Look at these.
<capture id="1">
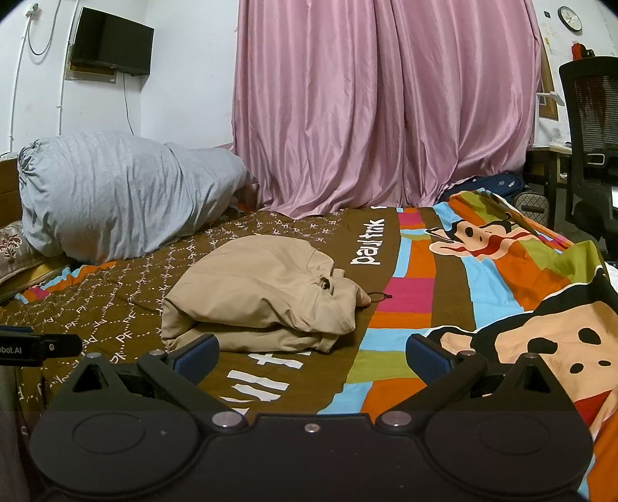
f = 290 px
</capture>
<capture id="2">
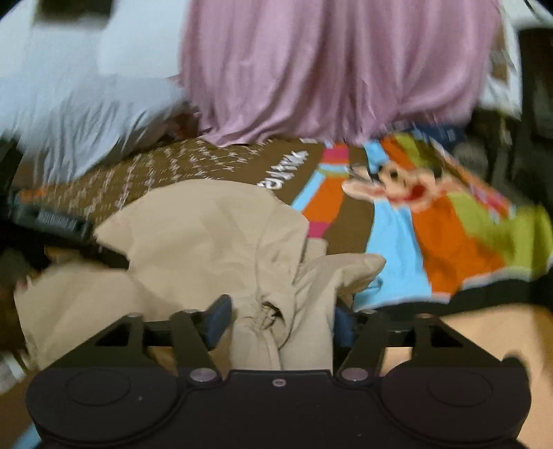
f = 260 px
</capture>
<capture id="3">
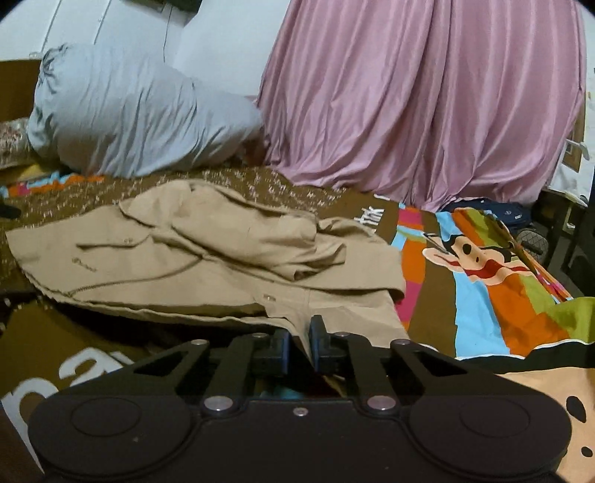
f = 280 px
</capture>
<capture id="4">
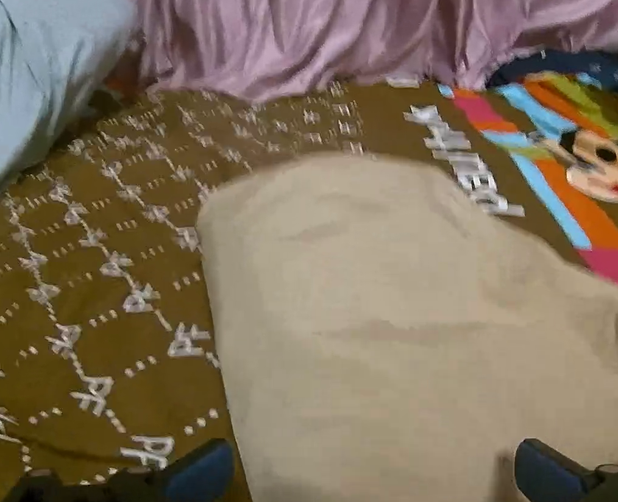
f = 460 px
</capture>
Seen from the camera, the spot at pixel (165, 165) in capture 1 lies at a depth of 0.97m.
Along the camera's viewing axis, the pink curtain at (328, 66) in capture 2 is 1.00m out.
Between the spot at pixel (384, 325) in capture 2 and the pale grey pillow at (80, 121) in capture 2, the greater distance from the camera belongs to the pale grey pillow at (80, 121) in capture 2.
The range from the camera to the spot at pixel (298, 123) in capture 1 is 1.27m.
